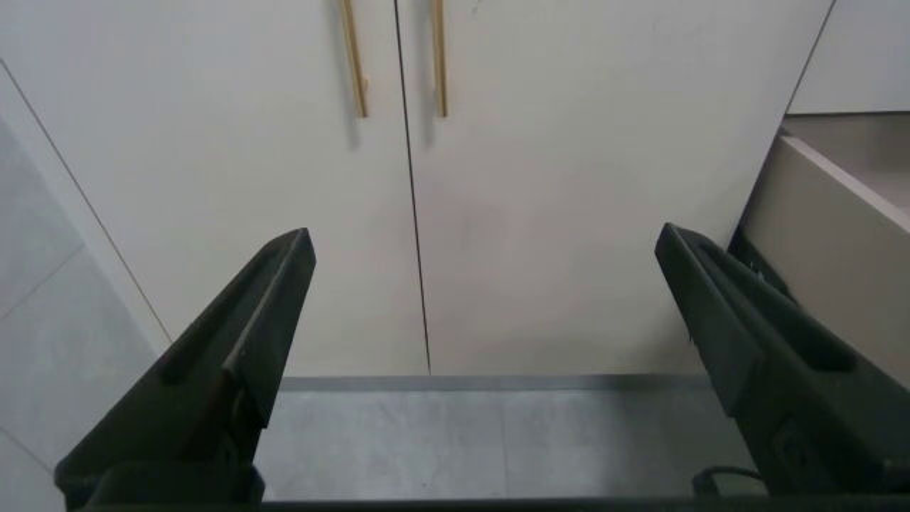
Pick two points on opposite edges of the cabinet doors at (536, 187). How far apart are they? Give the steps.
Actual size ≈ 40.0 cm
Edge pixels: (415, 187), (751, 187)
Size in the image = 751 - 415 = 336 px
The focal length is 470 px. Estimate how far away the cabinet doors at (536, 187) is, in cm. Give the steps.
Distance = focal length × actual size / size in the image = 470 × 40.0 / 336 = 56.0 cm
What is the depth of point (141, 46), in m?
0.441
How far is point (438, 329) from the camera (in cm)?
71.1
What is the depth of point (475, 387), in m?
0.875
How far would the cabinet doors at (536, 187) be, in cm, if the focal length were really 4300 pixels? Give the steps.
Distance = focal length × actual size / size in the image = 4300 × 40.0 / 336 = 511.9 cm
